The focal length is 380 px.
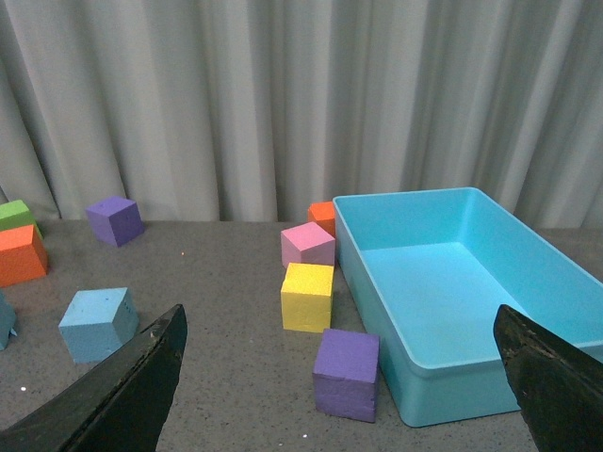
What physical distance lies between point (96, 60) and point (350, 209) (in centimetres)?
47.2

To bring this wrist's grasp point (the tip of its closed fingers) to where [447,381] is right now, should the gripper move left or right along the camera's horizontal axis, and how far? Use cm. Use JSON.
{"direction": "right", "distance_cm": 11.6}

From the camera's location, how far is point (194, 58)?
23.36 inches

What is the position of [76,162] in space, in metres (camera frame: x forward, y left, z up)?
(0.654, 0.396, 0.120)

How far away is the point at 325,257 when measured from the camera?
55.4 centimetres

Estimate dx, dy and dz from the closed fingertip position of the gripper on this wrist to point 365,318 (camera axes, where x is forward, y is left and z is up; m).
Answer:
(0.369, -0.071, -0.088)

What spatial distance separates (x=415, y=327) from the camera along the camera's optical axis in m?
0.479

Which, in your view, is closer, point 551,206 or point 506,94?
point 506,94

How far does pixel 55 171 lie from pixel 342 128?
0.537 meters

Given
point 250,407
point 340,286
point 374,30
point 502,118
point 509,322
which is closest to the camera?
point 509,322

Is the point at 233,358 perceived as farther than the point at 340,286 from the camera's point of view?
No

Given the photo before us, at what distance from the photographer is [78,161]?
0.653 metres

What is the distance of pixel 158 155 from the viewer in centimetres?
66.0

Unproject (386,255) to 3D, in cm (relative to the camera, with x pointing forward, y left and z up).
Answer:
(62.0, -14.0, -4.1)

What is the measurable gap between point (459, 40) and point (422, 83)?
89mm

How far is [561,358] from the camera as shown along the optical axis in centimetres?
7.7

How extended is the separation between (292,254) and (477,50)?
0.428 metres

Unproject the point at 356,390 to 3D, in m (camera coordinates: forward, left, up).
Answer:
(0.347, -0.051, -0.149)

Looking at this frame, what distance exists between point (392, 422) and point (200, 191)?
0.506 m

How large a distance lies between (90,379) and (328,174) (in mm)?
644

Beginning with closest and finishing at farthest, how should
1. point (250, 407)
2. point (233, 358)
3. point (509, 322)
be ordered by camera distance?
point (509, 322) → point (250, 407) → point (233, 358)

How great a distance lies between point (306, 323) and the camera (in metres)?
0.468

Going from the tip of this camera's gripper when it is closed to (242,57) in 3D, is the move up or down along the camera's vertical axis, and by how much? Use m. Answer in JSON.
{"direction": "up", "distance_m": 0.290}

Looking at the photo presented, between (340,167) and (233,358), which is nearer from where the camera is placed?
(233,358)

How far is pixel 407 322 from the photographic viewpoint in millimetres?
487

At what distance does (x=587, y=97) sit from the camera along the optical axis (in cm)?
61.3

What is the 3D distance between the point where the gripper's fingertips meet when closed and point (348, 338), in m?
0.298
